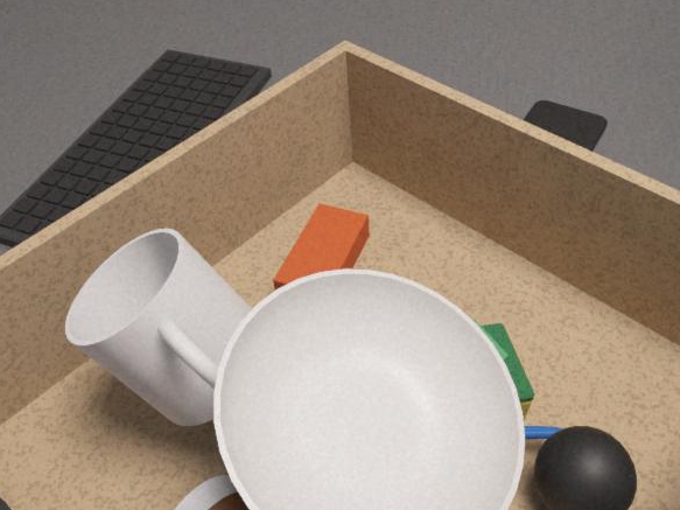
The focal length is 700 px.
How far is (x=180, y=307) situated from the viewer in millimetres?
367

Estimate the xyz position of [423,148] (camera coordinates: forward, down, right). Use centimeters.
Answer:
(56.5, -8.6, 6.8)

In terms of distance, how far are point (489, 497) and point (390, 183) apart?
13.35 inches

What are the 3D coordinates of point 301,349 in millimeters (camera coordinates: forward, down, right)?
(385, 52, -21)

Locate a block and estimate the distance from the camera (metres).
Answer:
(326, 244), 0.546 metres

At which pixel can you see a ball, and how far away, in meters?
(586, 476), 0.379 meters

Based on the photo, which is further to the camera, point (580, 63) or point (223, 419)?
point (580, 63)

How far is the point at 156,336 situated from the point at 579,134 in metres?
0.454

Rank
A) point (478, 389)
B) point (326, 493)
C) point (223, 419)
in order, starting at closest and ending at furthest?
point (223, 419) < point (326, 493) < point (478, 389)

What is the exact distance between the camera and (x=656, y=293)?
48.0 centimetres

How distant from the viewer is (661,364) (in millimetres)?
484

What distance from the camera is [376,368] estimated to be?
39.4cm

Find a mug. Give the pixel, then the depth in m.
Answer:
(172, 309), 0.364 m

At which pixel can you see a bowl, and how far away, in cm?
(367, 412), 37.9 cm

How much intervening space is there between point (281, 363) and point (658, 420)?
25.9cm

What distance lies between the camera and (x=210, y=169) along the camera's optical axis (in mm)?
515

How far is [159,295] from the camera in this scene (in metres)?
0.358

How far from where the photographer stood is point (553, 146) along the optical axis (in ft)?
1.536

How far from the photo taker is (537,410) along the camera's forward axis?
466 mm

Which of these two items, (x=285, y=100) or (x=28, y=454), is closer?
(x=28, y=454)

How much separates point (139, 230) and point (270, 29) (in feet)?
1.374
